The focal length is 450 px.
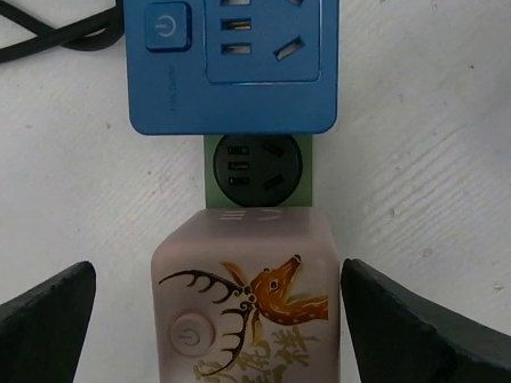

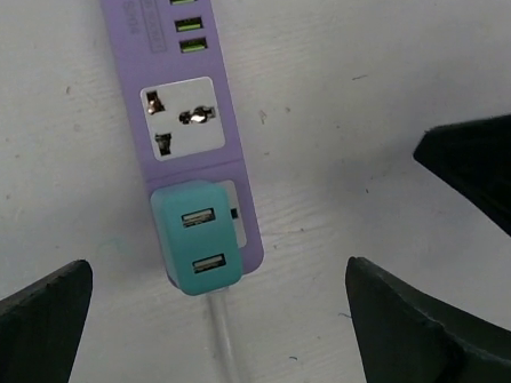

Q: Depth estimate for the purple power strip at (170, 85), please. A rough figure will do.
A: 0.20 metres
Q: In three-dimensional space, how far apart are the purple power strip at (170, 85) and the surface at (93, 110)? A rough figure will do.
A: 0.05 metres
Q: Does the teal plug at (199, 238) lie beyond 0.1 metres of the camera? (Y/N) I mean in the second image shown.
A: Y
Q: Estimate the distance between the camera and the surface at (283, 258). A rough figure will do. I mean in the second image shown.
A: 0.26 metres
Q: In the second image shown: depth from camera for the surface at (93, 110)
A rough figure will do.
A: 0.22 metres
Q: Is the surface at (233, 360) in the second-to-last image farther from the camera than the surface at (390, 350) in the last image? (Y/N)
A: Y
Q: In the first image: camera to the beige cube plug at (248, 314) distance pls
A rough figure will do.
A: 0.13 metres
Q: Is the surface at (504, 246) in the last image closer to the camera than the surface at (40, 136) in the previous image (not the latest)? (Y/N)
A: N
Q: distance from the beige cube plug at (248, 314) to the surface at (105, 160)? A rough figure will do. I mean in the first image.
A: 0.13 metres
